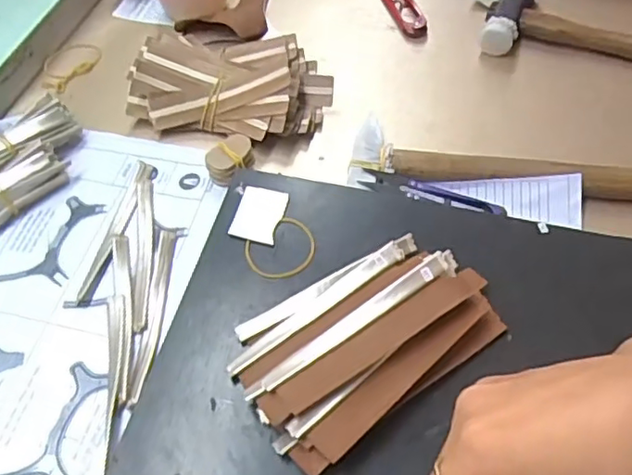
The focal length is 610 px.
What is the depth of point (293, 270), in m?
0.387
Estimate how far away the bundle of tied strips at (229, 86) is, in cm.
48.5
